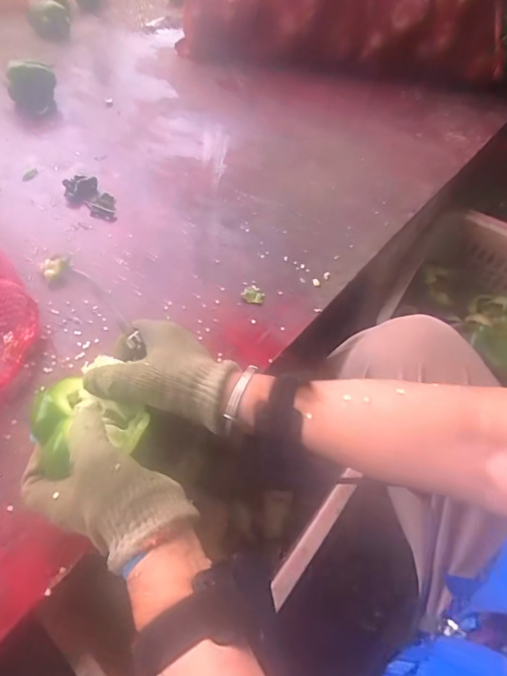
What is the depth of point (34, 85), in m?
0.741
